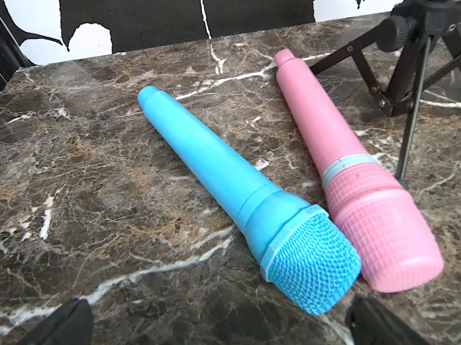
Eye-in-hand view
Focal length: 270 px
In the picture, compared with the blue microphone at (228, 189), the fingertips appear lower.
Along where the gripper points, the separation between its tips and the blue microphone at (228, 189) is 0.085 m.
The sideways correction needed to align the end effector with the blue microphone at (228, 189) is 0.005 m to the right.
